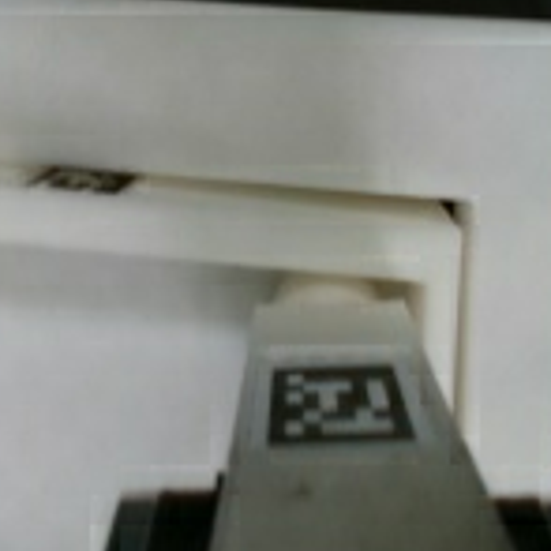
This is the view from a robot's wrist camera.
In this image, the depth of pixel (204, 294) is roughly 5.9 inches.
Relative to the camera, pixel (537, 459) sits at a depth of 4.5 inches.
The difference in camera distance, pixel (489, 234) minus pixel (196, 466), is -1.7 inches.
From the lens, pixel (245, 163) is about 4.6 inches away.
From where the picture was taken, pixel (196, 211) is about 4.8 inches away.
